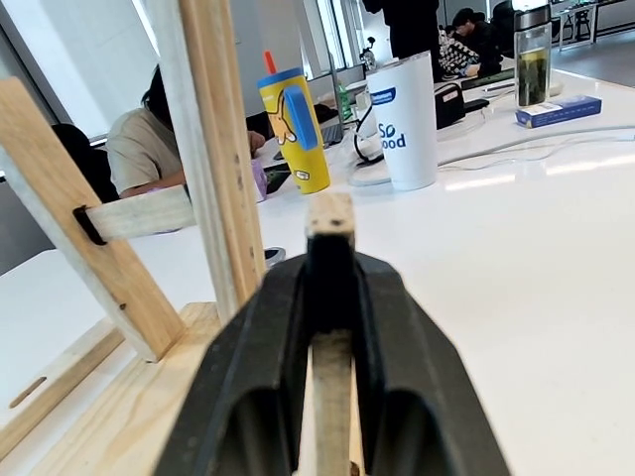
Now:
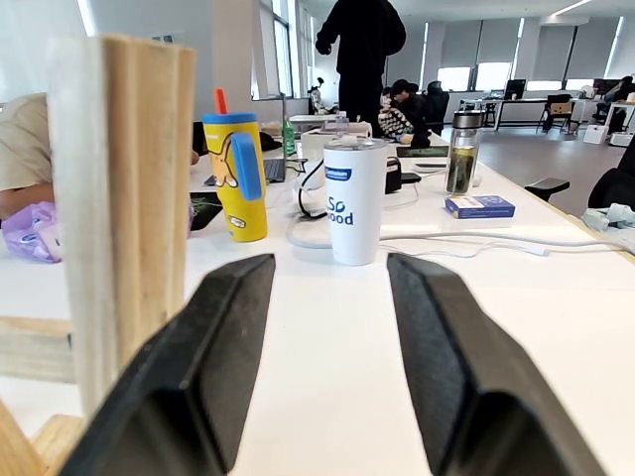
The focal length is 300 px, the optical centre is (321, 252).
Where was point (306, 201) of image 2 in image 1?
[362, 146]
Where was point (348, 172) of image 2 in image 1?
[392, 91]
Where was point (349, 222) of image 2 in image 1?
[402, 144]
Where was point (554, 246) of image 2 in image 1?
out of view
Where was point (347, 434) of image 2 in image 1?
hidden
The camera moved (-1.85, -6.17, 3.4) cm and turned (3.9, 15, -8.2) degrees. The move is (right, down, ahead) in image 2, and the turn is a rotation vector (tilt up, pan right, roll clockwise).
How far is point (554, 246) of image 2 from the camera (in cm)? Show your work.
In image 1: out of view, so can't triangulate
Depth by eye ≈ 41.9 cm
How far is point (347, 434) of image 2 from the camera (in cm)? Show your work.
In image 1: hidden, so can't triangulate
Depth by eye ≈ 20.2 cm
